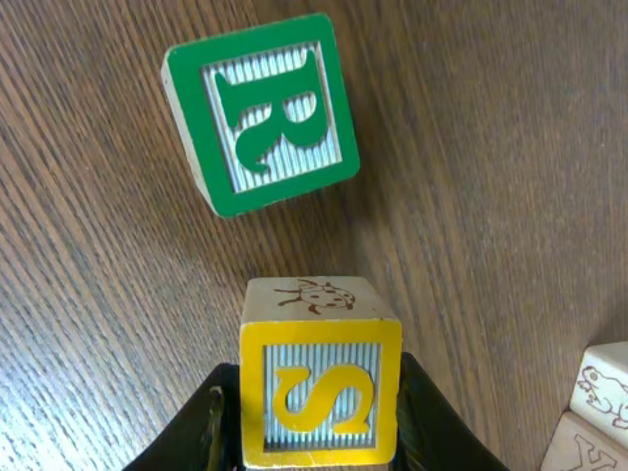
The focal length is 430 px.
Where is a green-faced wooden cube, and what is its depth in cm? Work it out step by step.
Location: (253, 79)
Endpoints: (242, 32), (284, 198)
Size in the image = sqrt((284 - 242)^2 + (198 - 32)^2) = 171 px
True size ≈ 3.0 cm
Distance from the camera = focal length * true size / size in the image = 430 * 3.0 / 171 = 7.5 cm
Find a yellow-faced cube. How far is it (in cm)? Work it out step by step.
Location: (322, 327)
Endpoints: (241, 372), (398, 372)
Size in the image = 398 - 241 = 157 px
True size ≈ 2.9 cm
Distance from the camera = focal length * true size / size in the image = 430 * 2.9 / 157 = 7.9 cm
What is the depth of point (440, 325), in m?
0.145
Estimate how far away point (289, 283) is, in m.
0.106
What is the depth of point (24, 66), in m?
0.088
